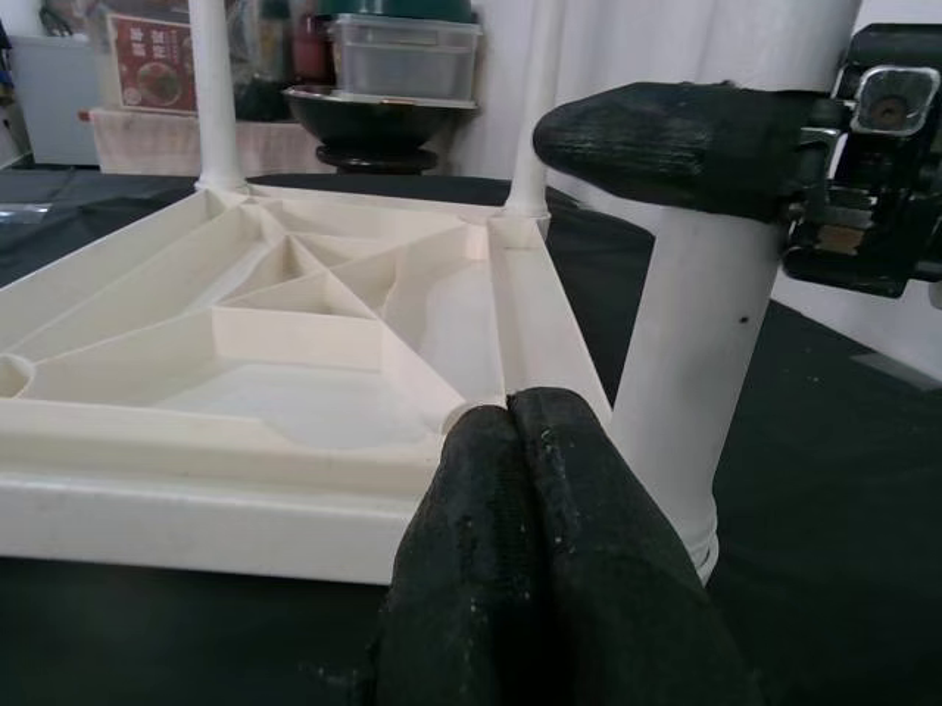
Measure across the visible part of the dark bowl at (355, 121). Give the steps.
Physical size ~ 23.5 cm
Edges: (292, 111), (434, 134)
Size in pixels = sqrt((434 - 292)**2 + (134 - 111)**2) = 144 px
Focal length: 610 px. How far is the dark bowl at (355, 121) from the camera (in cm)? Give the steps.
Distance = focal length * physical size / size in pixels = 610 * 23.5 / 144 = 99.5 cm
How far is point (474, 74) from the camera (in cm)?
101.4
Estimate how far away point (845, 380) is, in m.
0.401
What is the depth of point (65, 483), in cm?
18.4
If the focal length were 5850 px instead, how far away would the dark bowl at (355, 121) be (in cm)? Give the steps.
Distance = focal length * physical size / size in pixels = 5850 * 23.5 / 144 = 954.7 cm
